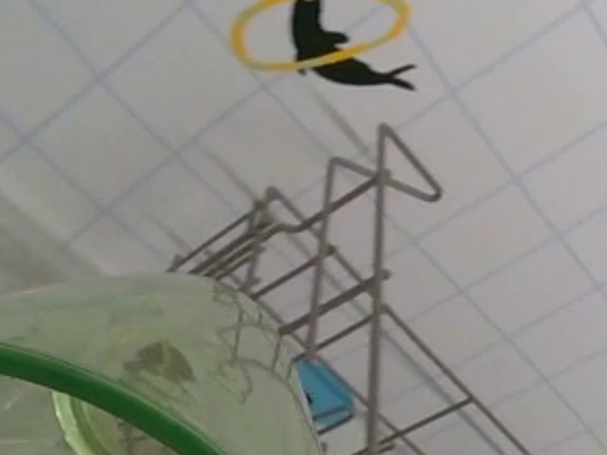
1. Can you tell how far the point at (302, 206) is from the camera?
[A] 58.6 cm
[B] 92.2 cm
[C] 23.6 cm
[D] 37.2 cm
A
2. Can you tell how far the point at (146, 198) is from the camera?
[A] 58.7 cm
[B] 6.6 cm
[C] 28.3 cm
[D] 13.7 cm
A
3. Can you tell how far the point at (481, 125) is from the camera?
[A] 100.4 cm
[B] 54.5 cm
B
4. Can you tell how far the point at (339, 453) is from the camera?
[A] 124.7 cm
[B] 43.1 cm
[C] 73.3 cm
C
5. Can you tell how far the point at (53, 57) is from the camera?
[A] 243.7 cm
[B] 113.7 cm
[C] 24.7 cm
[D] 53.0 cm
D
